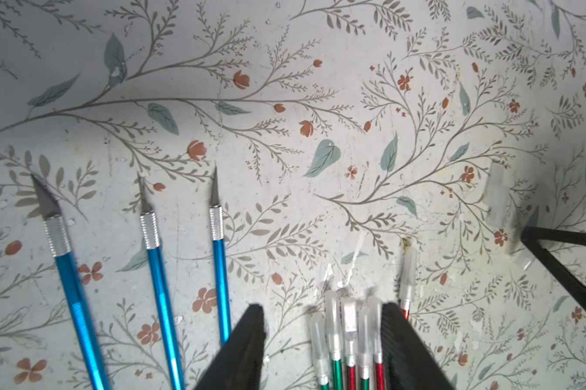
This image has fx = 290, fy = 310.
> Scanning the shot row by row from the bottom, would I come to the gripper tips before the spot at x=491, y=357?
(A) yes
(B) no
(B) no
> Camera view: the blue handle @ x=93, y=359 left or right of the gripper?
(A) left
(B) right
(A) left
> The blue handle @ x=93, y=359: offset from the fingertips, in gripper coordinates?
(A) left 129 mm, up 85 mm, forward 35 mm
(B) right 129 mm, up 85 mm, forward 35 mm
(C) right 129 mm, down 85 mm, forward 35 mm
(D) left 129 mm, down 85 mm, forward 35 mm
(D) left 129 mm, down 85 mm, forward 35 mm
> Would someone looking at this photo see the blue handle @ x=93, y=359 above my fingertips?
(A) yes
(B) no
(B) no
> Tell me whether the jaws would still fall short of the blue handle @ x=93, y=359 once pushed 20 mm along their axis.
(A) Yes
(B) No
(A) Yes
